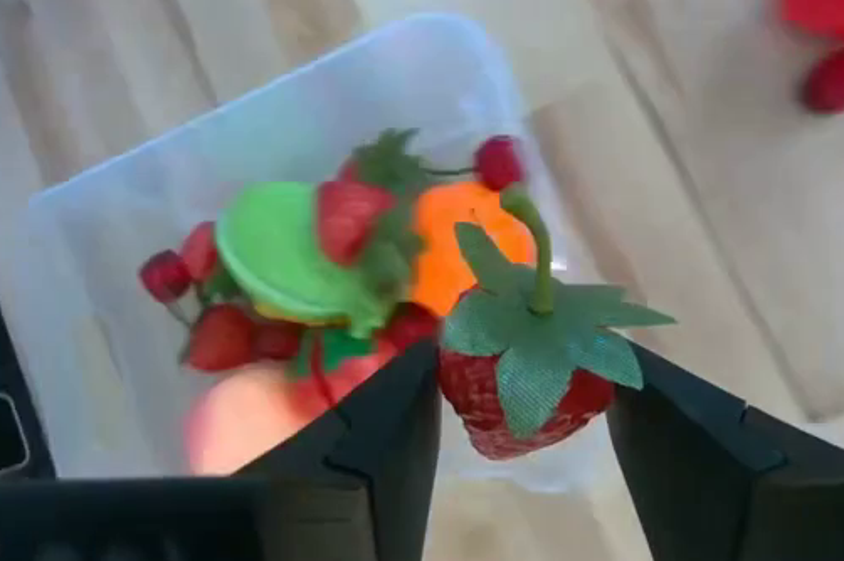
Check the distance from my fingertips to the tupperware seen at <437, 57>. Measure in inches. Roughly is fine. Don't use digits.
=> seven inches
